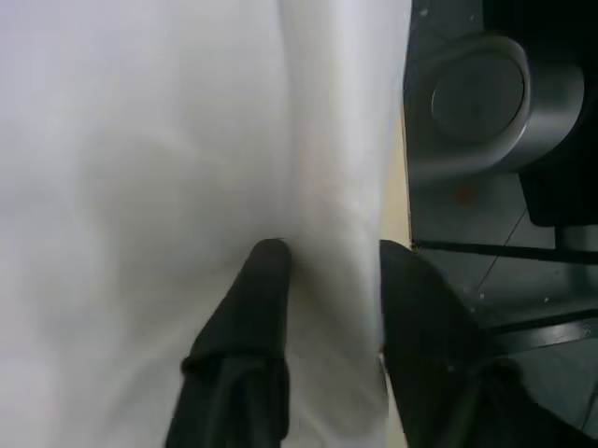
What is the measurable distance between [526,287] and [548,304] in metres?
0.060

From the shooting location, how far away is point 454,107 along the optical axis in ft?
0.982

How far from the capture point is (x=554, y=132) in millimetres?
268

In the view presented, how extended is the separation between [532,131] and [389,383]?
0.876 feet

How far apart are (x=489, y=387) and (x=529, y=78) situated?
0.880 ft

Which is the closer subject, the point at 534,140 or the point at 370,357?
the point at 370,357

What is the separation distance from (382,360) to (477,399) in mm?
20

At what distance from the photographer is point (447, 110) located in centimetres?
30.4

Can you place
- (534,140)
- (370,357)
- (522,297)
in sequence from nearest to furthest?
(370,357)
(534,140)
(522,297)

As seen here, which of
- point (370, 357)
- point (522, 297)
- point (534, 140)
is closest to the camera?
point (370, 357)

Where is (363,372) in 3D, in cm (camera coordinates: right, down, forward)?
(1.3, 3.0, 7.5)

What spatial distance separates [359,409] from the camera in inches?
3.00

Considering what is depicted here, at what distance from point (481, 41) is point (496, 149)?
8.6cm

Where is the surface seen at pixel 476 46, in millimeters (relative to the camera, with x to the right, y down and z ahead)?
(140, -141, 284)

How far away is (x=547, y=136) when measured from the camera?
0.268 m

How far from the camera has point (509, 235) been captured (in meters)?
0.872

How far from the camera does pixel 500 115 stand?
27.2 cm

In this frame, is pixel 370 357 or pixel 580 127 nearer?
pixel 370 357

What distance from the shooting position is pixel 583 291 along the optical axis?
32.52 inches

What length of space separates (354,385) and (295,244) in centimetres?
3.3

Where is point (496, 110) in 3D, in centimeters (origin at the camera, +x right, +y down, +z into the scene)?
(15.1, -8.7, 27.5)

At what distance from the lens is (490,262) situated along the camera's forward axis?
868 mm
